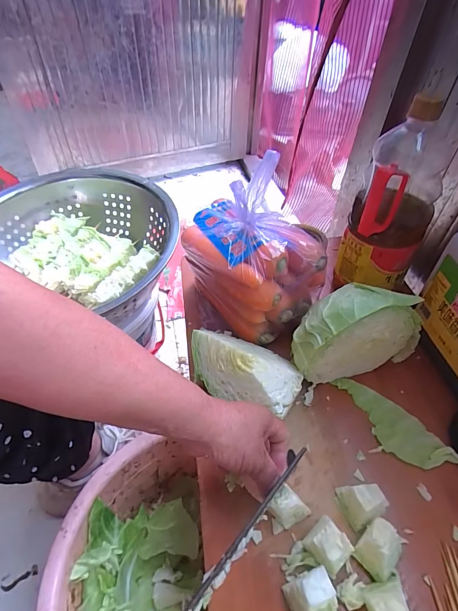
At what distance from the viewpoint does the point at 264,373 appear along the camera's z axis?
0.41 metres

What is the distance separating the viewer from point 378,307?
0.37 m

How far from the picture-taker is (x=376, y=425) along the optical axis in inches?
16.78

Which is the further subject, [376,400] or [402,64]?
[402,64]

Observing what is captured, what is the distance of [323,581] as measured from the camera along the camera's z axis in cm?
30.2

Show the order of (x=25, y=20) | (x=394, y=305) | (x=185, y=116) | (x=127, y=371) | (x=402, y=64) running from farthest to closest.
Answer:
(x=185, y=116)
(x=25, y=20)
(x=402, y=64)
(x=394, y=305)
(x=127, y=371)

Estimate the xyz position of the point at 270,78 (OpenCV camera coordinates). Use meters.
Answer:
(0.167, -0.906, 1.370)

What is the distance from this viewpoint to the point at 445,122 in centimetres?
50.7

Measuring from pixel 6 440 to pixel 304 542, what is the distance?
303 millimetres

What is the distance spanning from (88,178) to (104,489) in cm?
52.2

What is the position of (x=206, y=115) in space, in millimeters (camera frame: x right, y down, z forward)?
(-84, -715, 1287)

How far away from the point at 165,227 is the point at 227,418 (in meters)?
0.39

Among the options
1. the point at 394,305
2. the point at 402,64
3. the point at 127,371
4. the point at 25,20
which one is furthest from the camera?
the point at 25,20

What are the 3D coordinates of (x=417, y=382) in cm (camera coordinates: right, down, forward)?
(25.6, 10.4, 46.3)

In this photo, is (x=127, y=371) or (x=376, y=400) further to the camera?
(x=376, y=400)

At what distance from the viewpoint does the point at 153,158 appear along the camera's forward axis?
1206 millimetres

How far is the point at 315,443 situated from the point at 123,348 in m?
0.27

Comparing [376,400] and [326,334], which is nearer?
[326,334]

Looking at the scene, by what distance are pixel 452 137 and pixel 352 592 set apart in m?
0.58

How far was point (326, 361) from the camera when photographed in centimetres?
41.9

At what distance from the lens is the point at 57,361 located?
9.30 inches

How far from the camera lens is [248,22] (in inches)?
51.17

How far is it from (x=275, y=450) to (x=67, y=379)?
23.3 cm
